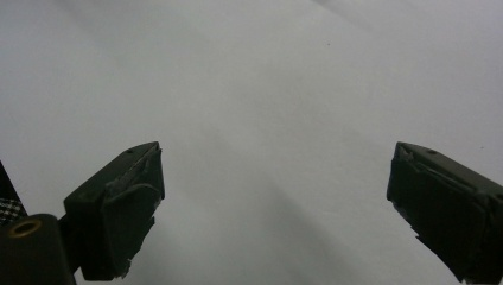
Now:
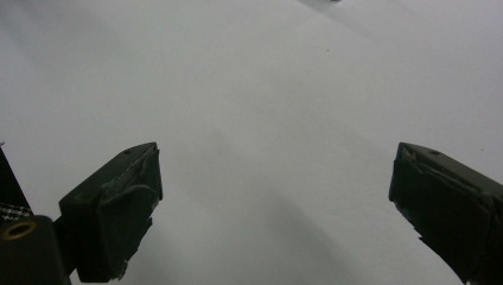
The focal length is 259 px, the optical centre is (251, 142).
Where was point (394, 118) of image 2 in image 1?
[394, 114]
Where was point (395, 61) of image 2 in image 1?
[396, 56]
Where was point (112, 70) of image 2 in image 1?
[106, 61]
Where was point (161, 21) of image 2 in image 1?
[158, 11]
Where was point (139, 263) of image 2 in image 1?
[134, 259]
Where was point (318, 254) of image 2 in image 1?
[316, 252]
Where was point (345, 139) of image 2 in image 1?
[345, 135]
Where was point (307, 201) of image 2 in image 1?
[306, 198]
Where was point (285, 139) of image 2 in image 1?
[284, 135]
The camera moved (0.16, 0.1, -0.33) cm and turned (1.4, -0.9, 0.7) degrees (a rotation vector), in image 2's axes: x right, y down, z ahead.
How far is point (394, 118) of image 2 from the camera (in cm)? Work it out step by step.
Same point in image 1: (394, 114)
Lens distortion: small
With the camera's turn undone = (394, 114) rotated by (-1.4, 0.9, -0.7) degrees = (399, 118)
Shift in x = 399 - 394 = 5 px, too small to triangulate
Estimated depth: about 18.4 cm
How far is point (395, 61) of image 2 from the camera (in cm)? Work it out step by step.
Same point in image 1: (396, 56)
Lens distortion: small
With the camera's turn undone = (396, 56) rotated by (-1.4, 0.9, -0.7) degrees = (399, 60)
Shift in x = 399 - 395 = 4 px, too small to triangulate
Estimated depth: about 21.0 cm
